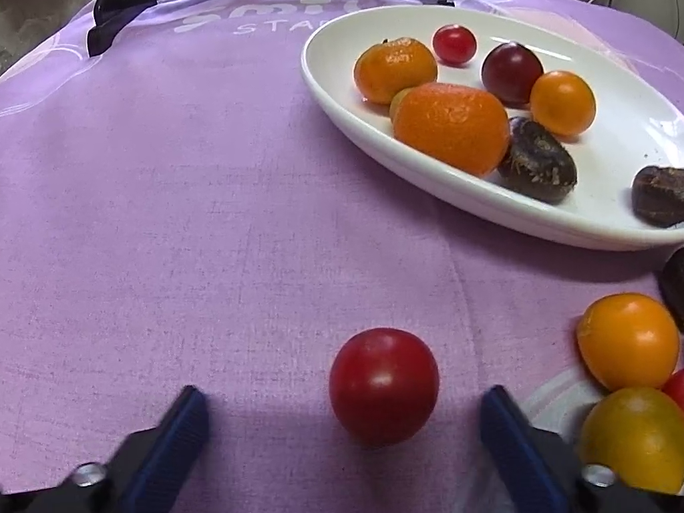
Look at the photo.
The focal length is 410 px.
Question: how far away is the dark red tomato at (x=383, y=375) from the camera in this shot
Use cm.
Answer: 10.2

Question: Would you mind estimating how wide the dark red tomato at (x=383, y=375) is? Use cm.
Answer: 3.1

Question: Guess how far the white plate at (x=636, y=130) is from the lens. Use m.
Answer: 0.215

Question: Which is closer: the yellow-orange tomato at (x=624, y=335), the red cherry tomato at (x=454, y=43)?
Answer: yellow-orange tomato

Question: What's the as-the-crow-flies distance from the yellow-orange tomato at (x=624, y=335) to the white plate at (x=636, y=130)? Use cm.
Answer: 19.9

